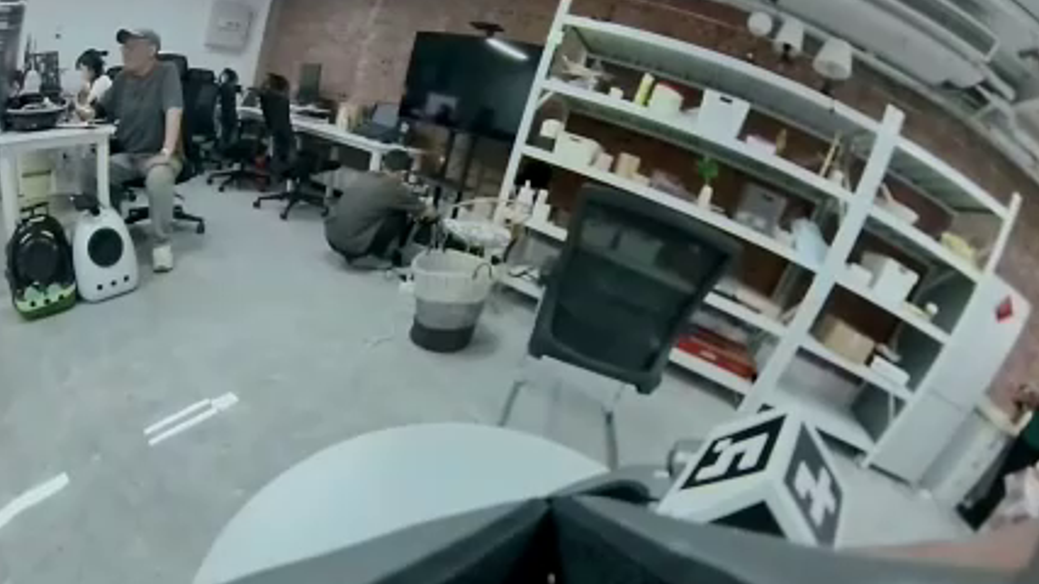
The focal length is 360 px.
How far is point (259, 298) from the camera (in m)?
1.53
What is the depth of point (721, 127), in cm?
166.5
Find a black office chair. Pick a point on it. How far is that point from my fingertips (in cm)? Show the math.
Where the fingertips would meet: pixel (559, 487), depth ≈ 11.0 cm
Black office chair: pixel (619, 300), depth ≈ 108.0 cm
Forward = object depth − fingertip depth = 108.0 − 11.0 = 97.0 cm
Right of the fingertips ≈ 24.5 cm
Down from the fingertips ≈ -10.9 cm
Distance = √(forward² + right² + down²) = √(97.0² + 24.5² + (-10.9)²) = 100.6 cm
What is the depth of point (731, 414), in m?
1.93
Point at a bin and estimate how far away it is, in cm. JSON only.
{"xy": [448, 300], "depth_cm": 155.5}
